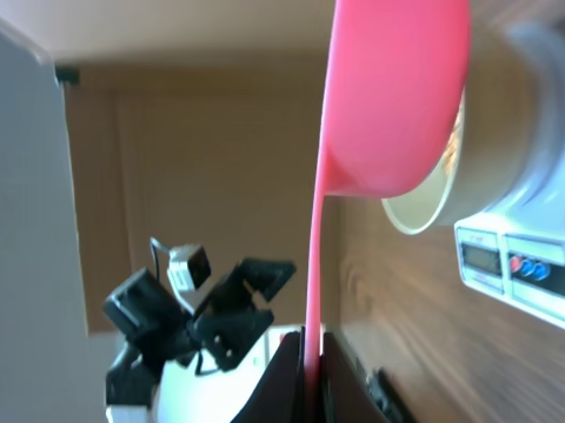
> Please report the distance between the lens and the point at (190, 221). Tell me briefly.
The point at (190, 221) is at a depth of 44 inches.
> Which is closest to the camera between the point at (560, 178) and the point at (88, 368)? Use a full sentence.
The nearer to the camera, of the point at (560, 178) and the point at (88, 368), is the point at (560, 178).
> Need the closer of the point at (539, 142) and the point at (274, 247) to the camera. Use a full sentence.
In the comparison between the point at (539, 142) and the point at (274, 247), the closer to the camera is the point at (539, 142).
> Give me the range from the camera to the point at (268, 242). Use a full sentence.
In camera coordinates, the point at (268, 242) has a depth of 44 inches.
